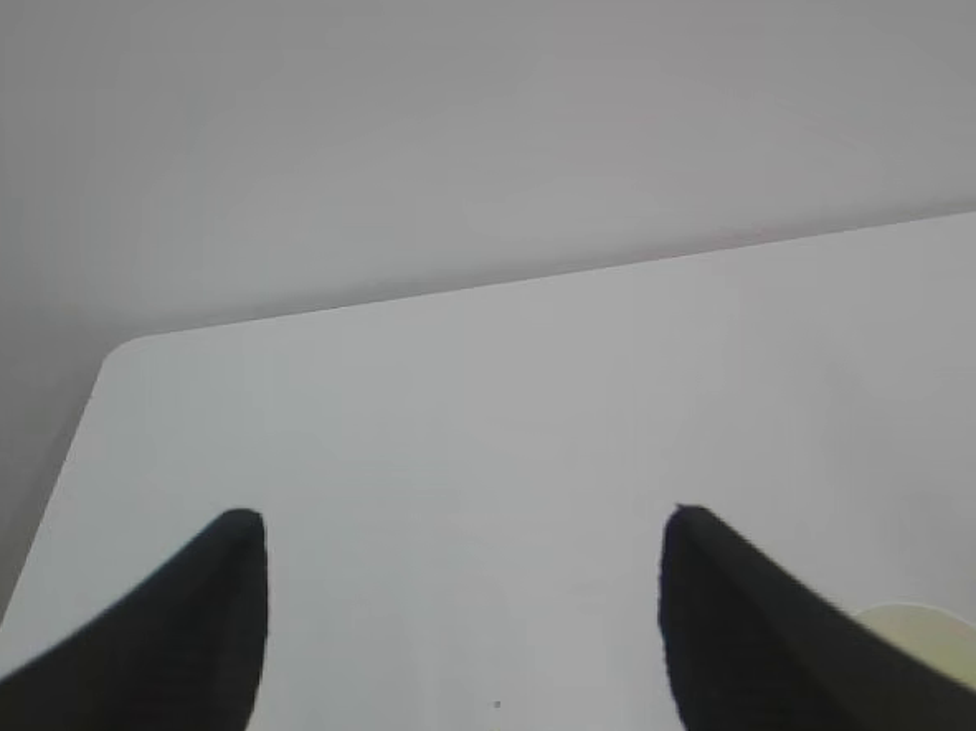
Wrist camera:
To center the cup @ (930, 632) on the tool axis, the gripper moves 19.4 cm to the right and 15.1 cm down.
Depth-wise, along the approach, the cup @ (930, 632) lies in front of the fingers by 17.5 cm.
